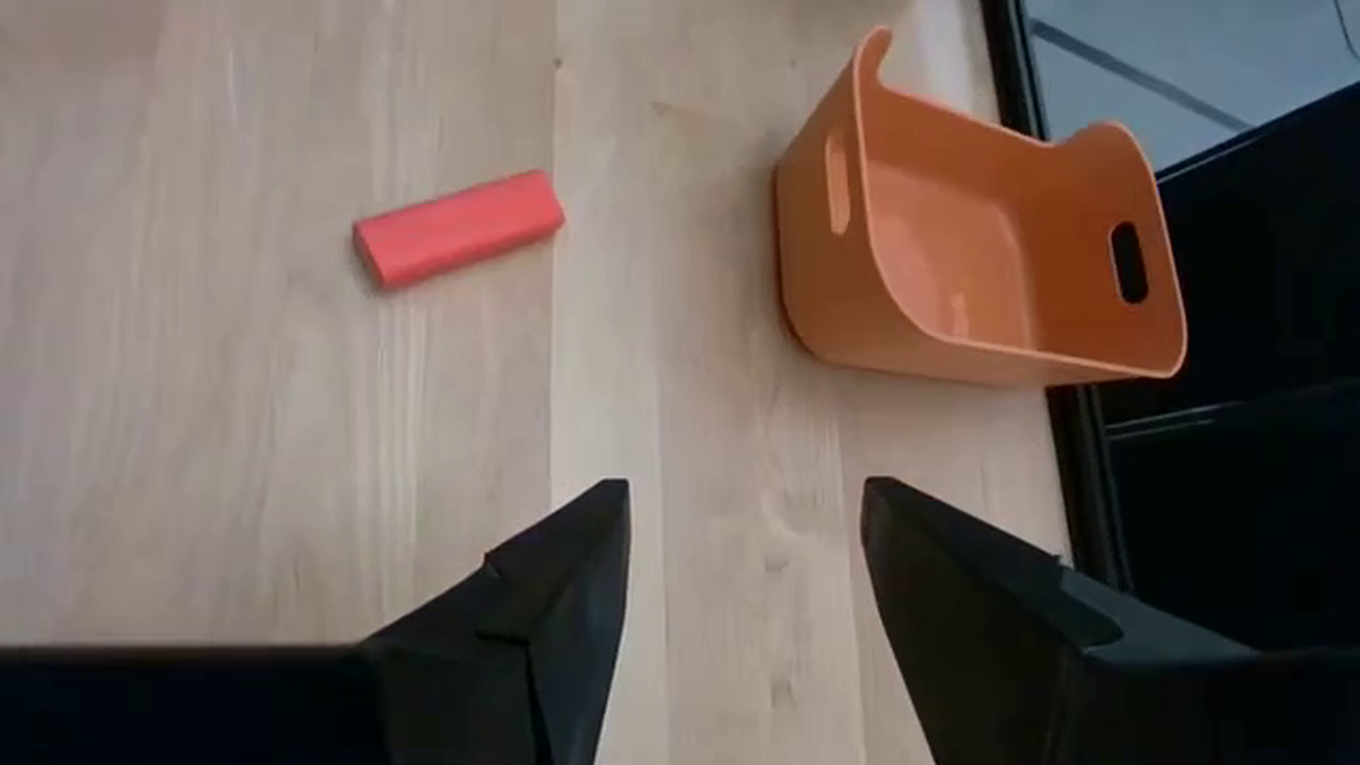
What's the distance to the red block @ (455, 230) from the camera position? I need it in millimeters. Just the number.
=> 254
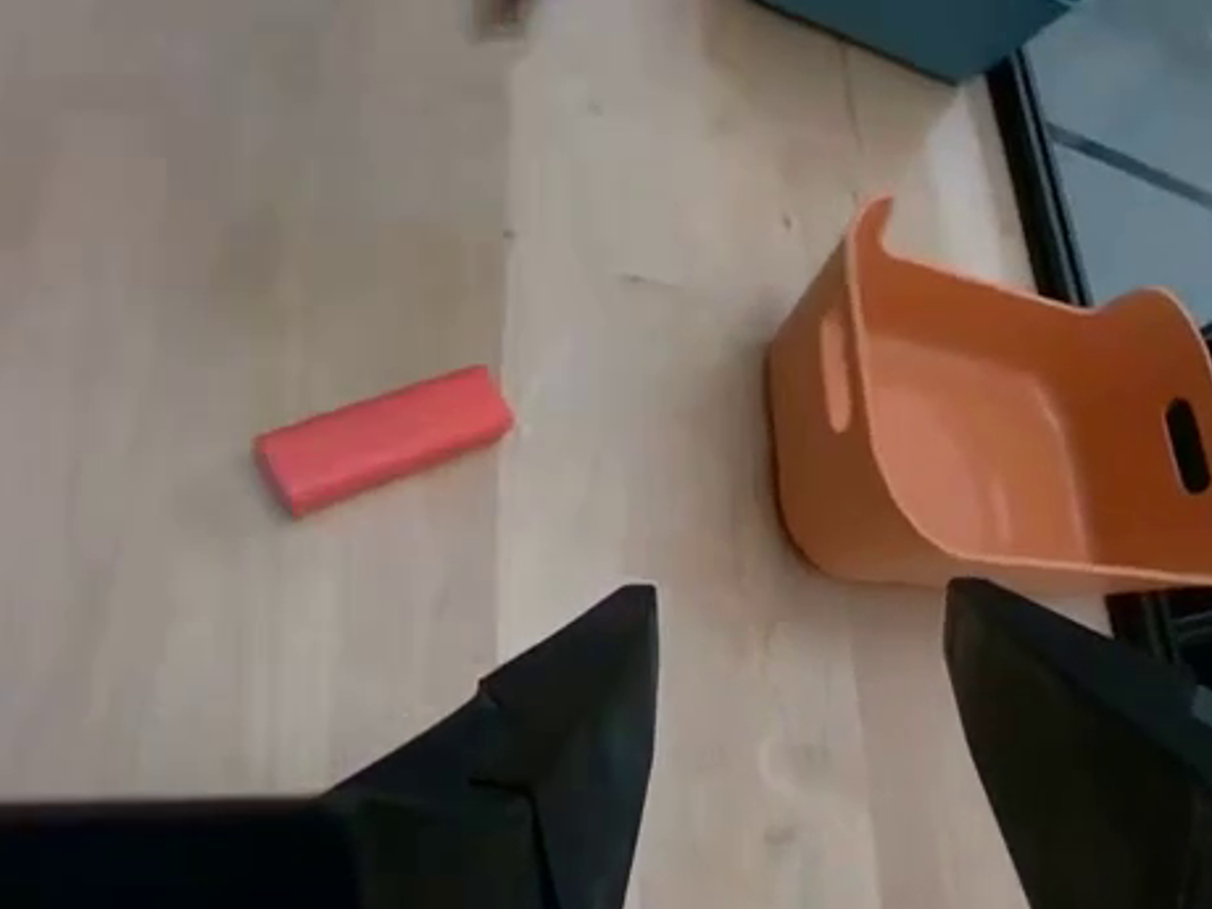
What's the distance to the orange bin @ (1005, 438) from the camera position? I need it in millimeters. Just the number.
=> 420
